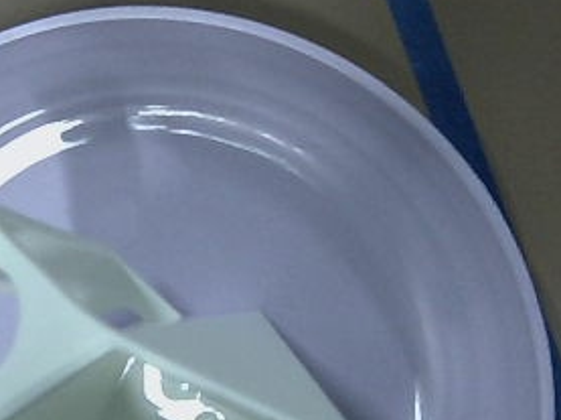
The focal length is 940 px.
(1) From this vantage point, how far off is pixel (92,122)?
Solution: approximately 24.0 cm
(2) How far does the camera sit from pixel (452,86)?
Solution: approximately 24.5 cm
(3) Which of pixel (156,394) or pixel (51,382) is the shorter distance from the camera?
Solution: pixel (51,382)
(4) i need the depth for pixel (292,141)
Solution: approximately 23.9 cm
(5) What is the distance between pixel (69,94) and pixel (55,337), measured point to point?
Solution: approximately 9.4 cm
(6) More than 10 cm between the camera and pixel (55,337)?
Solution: yep
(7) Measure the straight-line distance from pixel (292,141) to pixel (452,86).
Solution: approximately 4.4 cm
